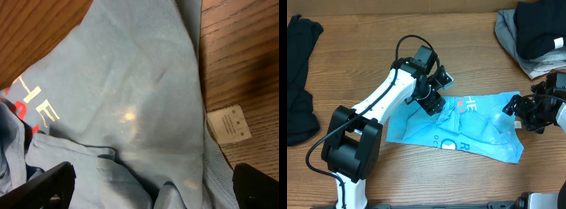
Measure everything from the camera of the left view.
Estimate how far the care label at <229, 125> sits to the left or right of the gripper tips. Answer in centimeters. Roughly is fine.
Right 5 cm
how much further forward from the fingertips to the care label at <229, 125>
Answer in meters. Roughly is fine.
0.05 m
